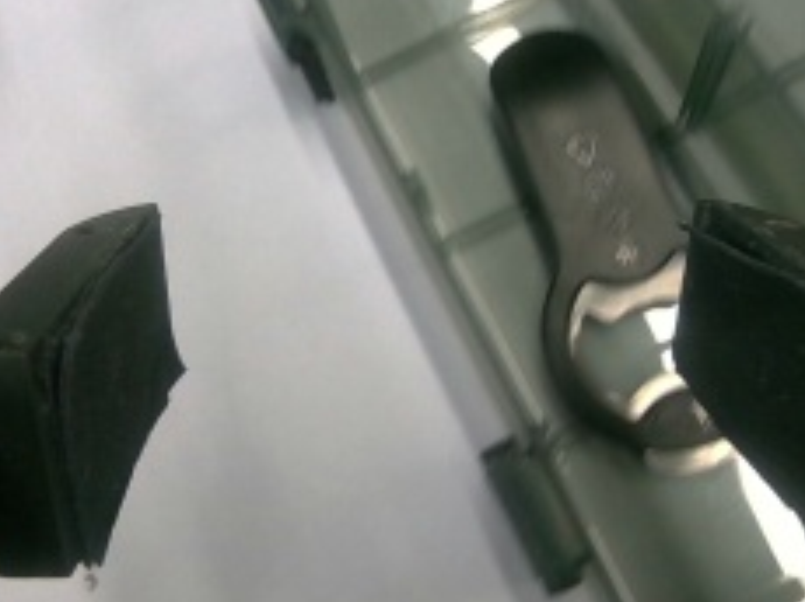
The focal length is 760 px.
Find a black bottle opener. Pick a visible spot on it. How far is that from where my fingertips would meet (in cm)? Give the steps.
Where the fingertips would meet: pixel (429, 313), depth ≈ 11.2 cm
Black bottle opener: pixel (568, 99), depth ≈ 16.7 cm
Ahead = object depth − fingertip depth = 16.7 − 11.2 = 5.5 cm
Right of the fingertips ≈ 3.5 cm
Down from the fingertips ≈ -4.4 cm
Distance = √(ahead² + right² + down²) = √(5.5² + 3.5² + (-4.4)²) = 7.9 cm
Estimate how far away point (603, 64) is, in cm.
16.9
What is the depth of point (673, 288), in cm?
15.4
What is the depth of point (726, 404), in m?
0.092
